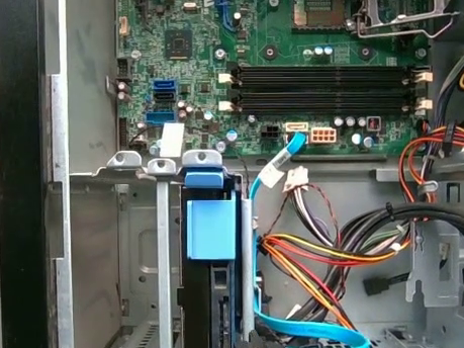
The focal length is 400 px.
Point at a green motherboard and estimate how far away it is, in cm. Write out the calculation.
Location: (242, 49)
Edges: (117, 56), (427, 56)
Span in the image = 427 - 117 = 310 px
Actual span ≈ 24.2 cm
Depth = focal length × actual span / span in the image = 400 × 24.2 / 310 = 31.2 cm
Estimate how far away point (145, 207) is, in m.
0.330
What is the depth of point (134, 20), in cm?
31.1
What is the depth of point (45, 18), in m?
0.162
